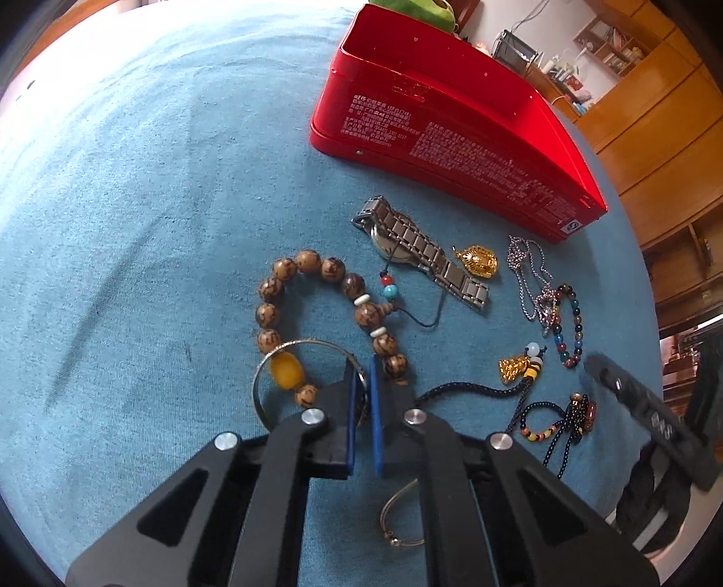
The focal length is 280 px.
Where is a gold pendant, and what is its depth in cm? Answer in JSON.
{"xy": [477, 262], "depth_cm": 16.0}
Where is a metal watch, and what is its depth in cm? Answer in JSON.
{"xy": [420, 251], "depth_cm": 14.4}
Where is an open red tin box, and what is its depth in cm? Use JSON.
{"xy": [452, 122], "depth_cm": 12.1}
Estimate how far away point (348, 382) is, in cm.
9.9
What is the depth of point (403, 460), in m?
0.065
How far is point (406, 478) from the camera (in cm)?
11.1
